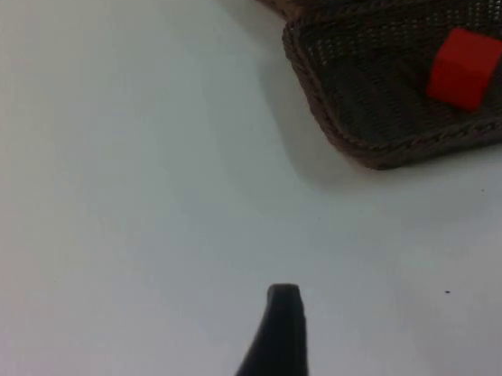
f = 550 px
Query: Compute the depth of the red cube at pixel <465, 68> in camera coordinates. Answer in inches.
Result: Depth: 19.4 inches.
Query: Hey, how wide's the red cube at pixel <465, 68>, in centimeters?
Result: About 5.0 centimeters, judging by the image.
